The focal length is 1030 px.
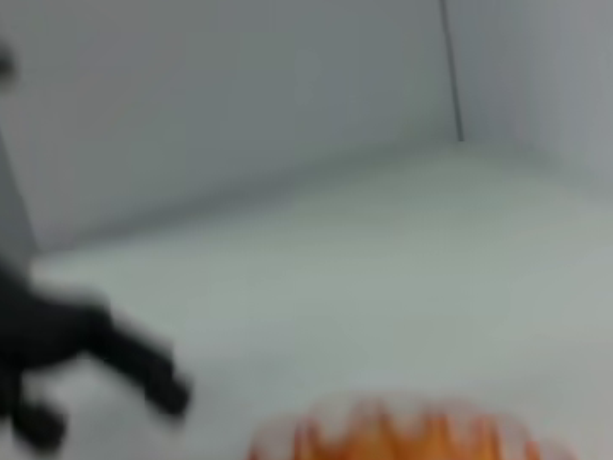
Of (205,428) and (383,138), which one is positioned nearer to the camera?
(205,428)

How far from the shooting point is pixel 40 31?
808 mm

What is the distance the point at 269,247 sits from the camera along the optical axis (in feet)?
2.608

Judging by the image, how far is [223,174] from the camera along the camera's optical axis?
0.892 meters

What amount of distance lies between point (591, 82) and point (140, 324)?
0.365 meters

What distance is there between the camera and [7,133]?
2.699 feet

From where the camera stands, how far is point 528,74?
82.2 cm

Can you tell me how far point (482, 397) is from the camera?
1.739ft

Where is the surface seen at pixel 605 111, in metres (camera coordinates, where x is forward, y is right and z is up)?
(0.743, 0.214, 0.085)

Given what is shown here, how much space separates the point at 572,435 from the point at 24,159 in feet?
1.700

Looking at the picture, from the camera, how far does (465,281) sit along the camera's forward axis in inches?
26.22

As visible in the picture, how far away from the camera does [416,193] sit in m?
0.846

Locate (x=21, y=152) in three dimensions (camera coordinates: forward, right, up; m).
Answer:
(0.830, -0.229, 0.062)

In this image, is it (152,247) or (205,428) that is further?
(152,247)

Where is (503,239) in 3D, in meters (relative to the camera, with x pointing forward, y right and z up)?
(0.721, 0.137, -0.007)

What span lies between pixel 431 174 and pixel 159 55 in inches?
9.88

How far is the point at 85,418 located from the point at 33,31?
0.346 metres

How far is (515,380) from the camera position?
540mm

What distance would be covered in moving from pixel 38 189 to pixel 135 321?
0.188m

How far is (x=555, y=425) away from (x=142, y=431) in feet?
0.733

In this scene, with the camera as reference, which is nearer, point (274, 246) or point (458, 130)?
point (274, 246)

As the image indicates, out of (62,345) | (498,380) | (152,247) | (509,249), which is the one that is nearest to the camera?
(62,345)

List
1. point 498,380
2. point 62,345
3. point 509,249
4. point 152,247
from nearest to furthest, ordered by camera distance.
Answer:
point 62,345 < point 498,380 < point 509,249 < point 152,247
